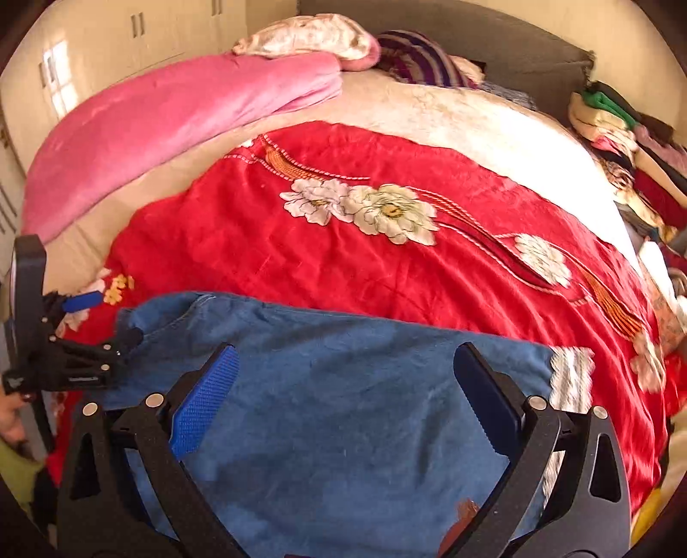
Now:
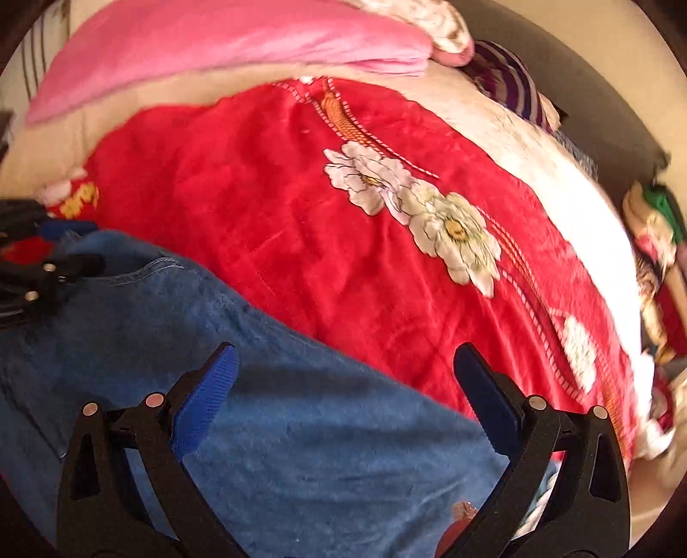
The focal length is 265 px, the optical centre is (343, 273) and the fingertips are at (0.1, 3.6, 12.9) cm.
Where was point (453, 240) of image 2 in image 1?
[390, 217]
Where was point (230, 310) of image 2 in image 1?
[254, 309]
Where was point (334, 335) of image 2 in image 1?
[322, 303]
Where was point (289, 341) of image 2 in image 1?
[294, 315]
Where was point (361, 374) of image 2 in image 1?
[347, 319]
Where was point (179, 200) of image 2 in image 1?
[198, 262]
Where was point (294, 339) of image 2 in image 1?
[297, 312]
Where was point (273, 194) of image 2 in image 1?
[256, 236]
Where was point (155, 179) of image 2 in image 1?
[173, 255]
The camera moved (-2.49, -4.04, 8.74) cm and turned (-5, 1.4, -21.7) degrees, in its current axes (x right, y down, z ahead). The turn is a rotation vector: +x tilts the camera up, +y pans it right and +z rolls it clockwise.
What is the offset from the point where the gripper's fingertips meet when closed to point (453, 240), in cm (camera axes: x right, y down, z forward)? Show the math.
In image 1: (390, 217)
Lens distortion: too large to triangulate
Depth ≈ 23.0 cm
Right of the camera ≈ 10.2 cm
Down from the camera ≈ -3.1 cm
Offset = (right, down, depth) - fingertips = (10.2, -3.1, 23.0) - (0.1, 3.6, 12.9) = (10.1, -6.7, 10.1) cm
If I closed now, would that point be between the fingertips? no
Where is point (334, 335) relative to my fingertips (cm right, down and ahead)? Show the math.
In image 1: (322, 303)
Lens distortion: small
Corrected for the turn = (322, 303) rotated by (5, -1.4, 21.7) degrees = (310, 269)
Parallax in y = 269 - 335 = -66 px
Pixels from centre = 269 - 273 = -4 px
Depth = (focal length × move down - pixels from centre × move ahead) / parallax = (265 × (-4.04) - (-4) × 8.74) / (-66) = (-1070.6 - (-34.96)) / (-66) = -1035.64 / (-66) = 15.7 cm
Right of the camera = (x - centre x) × depth / focal length = (334 - 343) × 15.7 / 265 = -0.5 cm
Down from the camera = (y - centre y) × depth / focal length = (335 - 273) × 15.7 / 265 = 3.7 cm
Offset = (right, down, depth) - fingertips = (-0.5, 3.7, 15.7) - (0.1, 3.6, 12.9) = (-0.6, 0.1, 2.8) cm
If I closed now, would that point be between the fingertips? no
